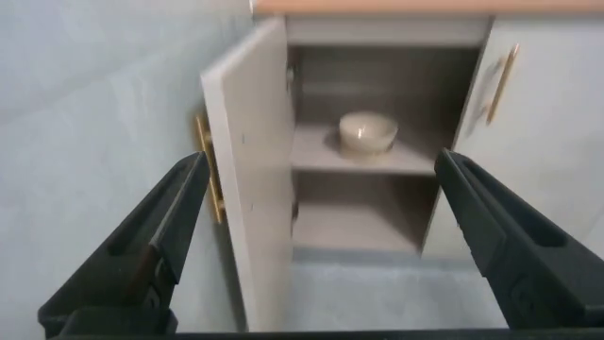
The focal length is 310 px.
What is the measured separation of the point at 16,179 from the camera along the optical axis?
16.6cm

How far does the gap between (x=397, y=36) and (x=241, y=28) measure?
0.294 metres

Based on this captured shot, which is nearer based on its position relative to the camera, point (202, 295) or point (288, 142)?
point (202, 295)

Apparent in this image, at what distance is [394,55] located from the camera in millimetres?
1076

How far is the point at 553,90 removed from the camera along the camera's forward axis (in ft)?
2.086

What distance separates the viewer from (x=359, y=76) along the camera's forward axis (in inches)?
44.90

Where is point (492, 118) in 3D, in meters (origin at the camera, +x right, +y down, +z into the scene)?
(0.402, -0.116, 0.644)

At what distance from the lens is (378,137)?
84.4 cm

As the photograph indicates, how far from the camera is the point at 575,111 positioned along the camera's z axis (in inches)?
26.10

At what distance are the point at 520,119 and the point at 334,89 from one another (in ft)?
2.114

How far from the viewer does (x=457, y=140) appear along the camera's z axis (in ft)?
2.345

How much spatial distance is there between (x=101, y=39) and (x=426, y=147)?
2.647 feet

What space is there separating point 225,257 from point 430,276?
2.545ft

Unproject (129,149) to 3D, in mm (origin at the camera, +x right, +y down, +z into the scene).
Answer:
(-140, -20, 253)

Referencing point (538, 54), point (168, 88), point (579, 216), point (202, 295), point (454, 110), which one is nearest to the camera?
point (168, 88)

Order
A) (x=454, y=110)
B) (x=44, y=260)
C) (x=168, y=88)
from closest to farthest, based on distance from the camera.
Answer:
(x=44, y=260) < (x=168, y=88) < (x=454, y=110)

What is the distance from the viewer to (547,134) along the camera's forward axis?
0.694m

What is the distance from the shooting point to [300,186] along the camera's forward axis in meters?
1.178

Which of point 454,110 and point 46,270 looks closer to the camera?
point 46,270

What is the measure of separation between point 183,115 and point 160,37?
0.080 metres

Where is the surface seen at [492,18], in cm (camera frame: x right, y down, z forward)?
(35.2, -28.5, 56.2)

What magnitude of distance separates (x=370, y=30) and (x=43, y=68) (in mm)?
536

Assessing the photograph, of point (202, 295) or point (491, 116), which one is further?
point (491, 116)
